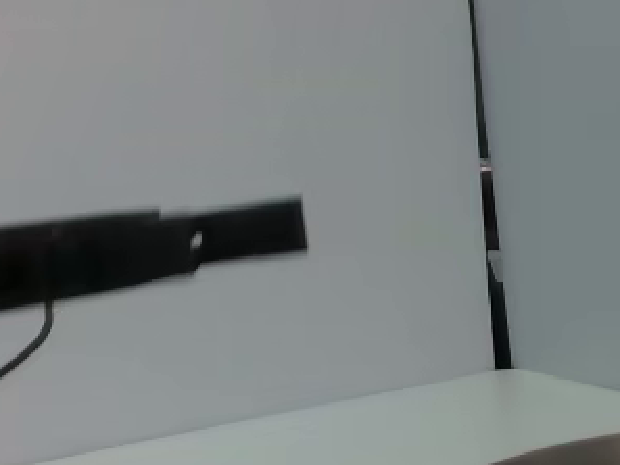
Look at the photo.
<question>What depth would a depth sensor at the camera report for the spot at x=535, y=217? (in cm) A rough figure will do. Reply in plain English.</question>
<answer>The distance between the lens and the spot at x=535, y=217 is 93 centimetres.</answer>
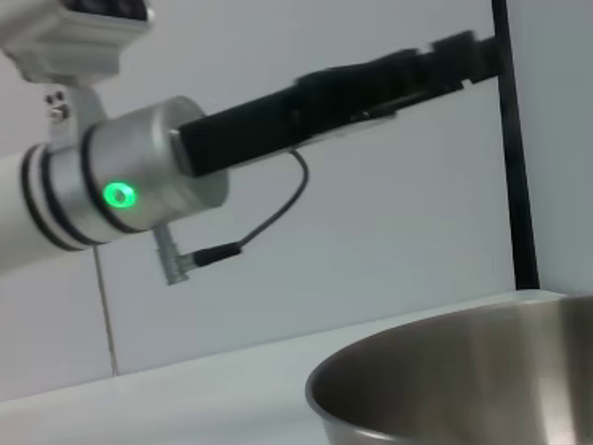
<question>What depth would a depth sensor at the camera report for the spot at x=53, y=423? (in cm) A rough figure will do. Reply in plain English.</question>
<answer>The distance between the lens and the spot at x=53, y=423 is 73 centimetres.</answer>
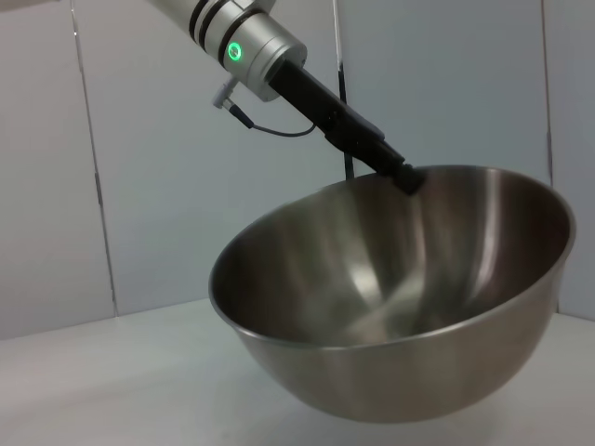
<question>What depth would a depth sensor at the camera report for the spot at x=416, y=119? (in cm) A rough figure will do. Reply in plain English.</question>
<answer>The distance between the lens and the spot at x=416, y=119 is 79 centimetres.</answer>
